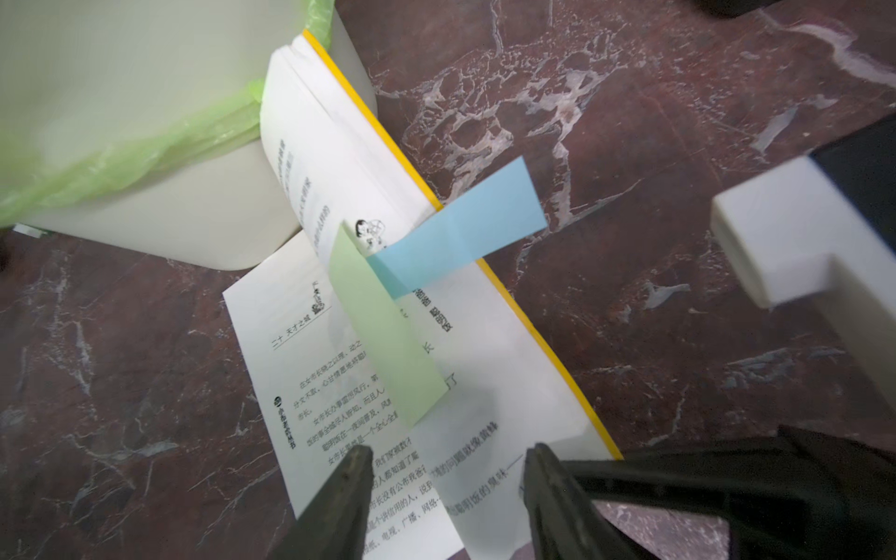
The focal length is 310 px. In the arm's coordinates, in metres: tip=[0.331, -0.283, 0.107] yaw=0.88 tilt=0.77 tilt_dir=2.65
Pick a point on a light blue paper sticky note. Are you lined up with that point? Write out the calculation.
Light blue paper sticky note: at (496, 213)
Where the gripper would land if lowered vertically: (461, 437)
Offset right in the picture ~ 0.019 m
Offset up in the picture ~ 0.065 m
Picture right, in the arm's axes = (cos(yaw), sin(yaw)) = (cos(0.88), sin(0.88)) = (0.637, 0.771)
Picture up, in the arm's axes = (-sin(yaw), cos(yaw)) = (-0.771, 0.637)
Move = offset right * picture right + offset up * picture up = 0.019 * (0.637, 0.771) + 0.065 * (-0.771, 0.637) = (-0.038, 0.056) m
Goal = tip + move = (0.331, -0.283) + (-0.038, 0.056) = (0.293, -0.227) m
Distance to move = sqrt((-0.038)**2 + 0.056**2) = 0.068 m
Lined up (within 0.02 m)? 0.068 >= 0.02, so no
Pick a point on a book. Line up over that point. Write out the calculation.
Book: at (446, 502)
Where the gripper would land if lowered vertically: (461, 437)
Offset right in the picture ~ -0.009 m
Offset up in the picture ~ -0.025 m
Picture right, in the arm's axes = (cos(yaw), sin(yaw)) = (cos(0.88), sin(0.88)) = (0.637, 0.771)
Picture up, in the arm's axes = (-sin(yaw), cos(yaw)) = (-0.771, 0.637)
Move = offset right * picture right + offset up * picture up = -0.009 * (0.637, 0.771) + (-0.025) * (-0.771, 0.637) = (0.014, -0.023) m
Goal = tip + move = (0.331, -0.283) + (0.014, -0.023) = (0.345, -0.306) m
Distance to move = sqrt(0.014**2 + (-0.023)**2) = 0.027 m
Already lined up (within 0.02 m)? 0.027 >= 0.02, so no
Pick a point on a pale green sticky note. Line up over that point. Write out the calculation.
Pale green sticky note: at (402, 362)
Where the gripper would land if lowered vertically: (461, 437)
Offset right in the picture ~ -0.023 m
Offset up in the picture ~ 0.026 m
Picture right, in the arm's axes = (cos(yaw), sin(yaw)) = (cos(0.88), sin(0.88)) = (0.637, 0.771)
Picture up, in the arm's axes = (-sin(yaw), cos(yaw)) = (-0.771, 0.637)
Move = offset right * picture right + offset up * picture up = -0.023 * (0.637, 0.771) + 0.026 * (-0.771, 0.637) = (-0.035, -0.001) m
Goal = tip + move = (0.331, -0.283) + (-0.035, -0.001) = (0.296, -0.284) m
Distance to move = sqrt((-0.035)**2 + (-0.001)**2) = 0.035 m
Already lined up (within 0.02 m)? 0.035 >= 0.02, so no
